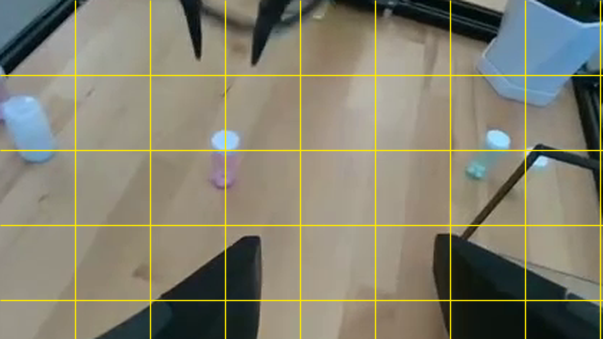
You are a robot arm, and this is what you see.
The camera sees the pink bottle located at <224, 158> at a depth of 0.446 m.
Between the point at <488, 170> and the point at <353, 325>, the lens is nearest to the point at <353, 325>.
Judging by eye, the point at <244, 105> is 0.568 m from the camera.
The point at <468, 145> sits 0.593 m from the camera.
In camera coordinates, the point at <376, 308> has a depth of 0.430 m.
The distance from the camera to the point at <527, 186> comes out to 0.565 m.
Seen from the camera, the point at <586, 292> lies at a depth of 0.426 m.
